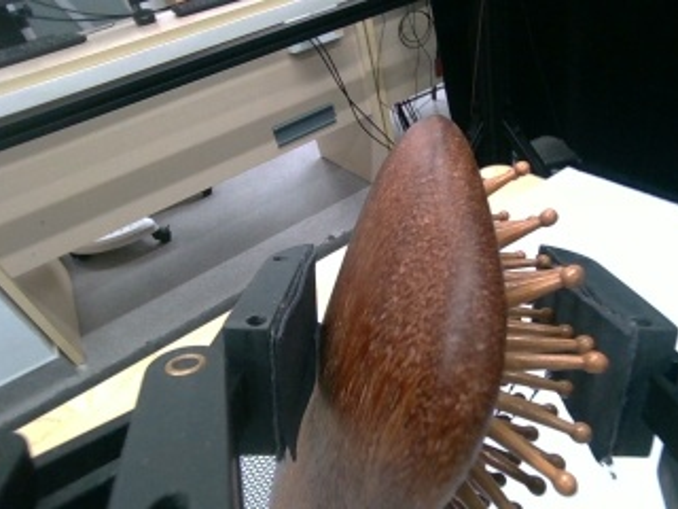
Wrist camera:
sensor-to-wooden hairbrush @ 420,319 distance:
0.066 m
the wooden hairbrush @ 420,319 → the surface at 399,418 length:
0.014 m
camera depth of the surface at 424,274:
0.069 m
